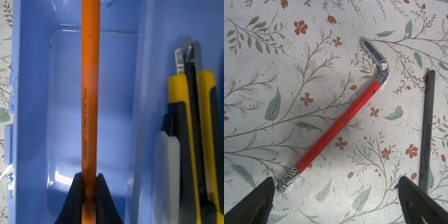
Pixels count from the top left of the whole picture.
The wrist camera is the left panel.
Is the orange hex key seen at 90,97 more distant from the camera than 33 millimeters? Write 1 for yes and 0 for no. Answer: 1
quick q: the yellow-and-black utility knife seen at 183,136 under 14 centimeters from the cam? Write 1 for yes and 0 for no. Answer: 1
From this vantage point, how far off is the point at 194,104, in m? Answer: 0.103 meters
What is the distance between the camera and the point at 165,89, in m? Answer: 0.108 meters
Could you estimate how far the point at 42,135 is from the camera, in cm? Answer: 14.7 centimeters
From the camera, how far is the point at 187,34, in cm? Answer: 10.8 centimeters
